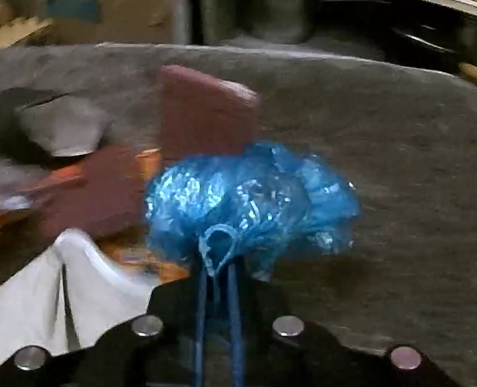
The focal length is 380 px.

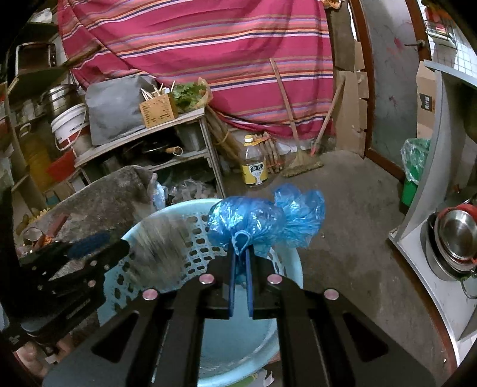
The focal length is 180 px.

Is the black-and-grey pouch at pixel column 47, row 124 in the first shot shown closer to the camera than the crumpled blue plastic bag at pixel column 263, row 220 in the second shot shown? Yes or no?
no
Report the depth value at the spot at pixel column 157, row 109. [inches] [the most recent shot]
27.3 in
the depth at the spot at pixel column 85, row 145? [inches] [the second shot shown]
32.8 in
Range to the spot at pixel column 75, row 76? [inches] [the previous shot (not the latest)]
13.5 in
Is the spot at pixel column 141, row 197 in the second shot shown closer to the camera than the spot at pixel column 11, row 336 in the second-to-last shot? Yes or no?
no
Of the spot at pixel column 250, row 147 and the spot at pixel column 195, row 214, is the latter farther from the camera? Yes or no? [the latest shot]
no
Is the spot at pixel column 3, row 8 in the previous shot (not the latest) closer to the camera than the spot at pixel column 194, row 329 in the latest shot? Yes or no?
no
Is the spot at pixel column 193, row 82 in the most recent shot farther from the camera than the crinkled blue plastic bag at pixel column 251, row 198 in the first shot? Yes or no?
yes
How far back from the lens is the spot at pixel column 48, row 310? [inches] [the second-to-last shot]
5.8 in
